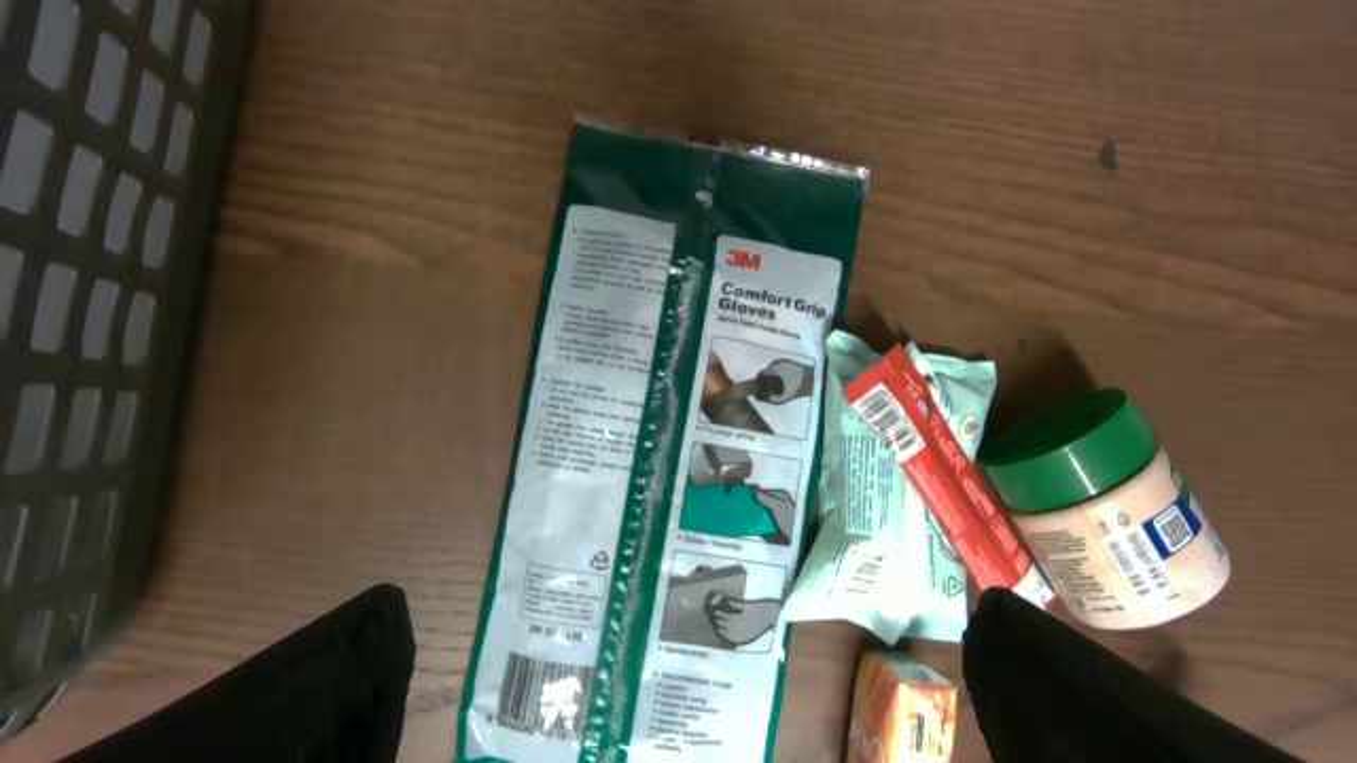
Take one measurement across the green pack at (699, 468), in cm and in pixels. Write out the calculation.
True size ≈ 13.3 cm
Opposite edges: (519, 438), (816, 488)
Apparent size = √((816 - 519)² + (488 - 438)²) = 301 px
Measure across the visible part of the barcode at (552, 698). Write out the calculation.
True size ≈ 3.5 cm
Opposite edges: (500, 689), (583, 704)
Apparent size = √((583 - 500)² + (704 - 689)²) = 84 px
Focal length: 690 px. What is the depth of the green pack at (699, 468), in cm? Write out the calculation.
Depth = focal length × true size / apparent size = 690 × 13.3 / 301 = 30.5 cm
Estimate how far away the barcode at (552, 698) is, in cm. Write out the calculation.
Depth = focal length × true size / apparent size = 690 × 3.5 / 84 = 28.8 cm
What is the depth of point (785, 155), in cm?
32.7
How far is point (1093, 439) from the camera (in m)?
0.27
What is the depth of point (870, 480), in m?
0.29
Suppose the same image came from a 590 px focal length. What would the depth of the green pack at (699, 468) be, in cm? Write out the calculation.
Depth = focal length × true size / apparent size = 590 × 13.3 / 301 = 26.1 cm
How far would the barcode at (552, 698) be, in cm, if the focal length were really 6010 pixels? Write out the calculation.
Depth = focal length × true size / apparent size = 6010 × 3.5 / 84 = 250.4 cm
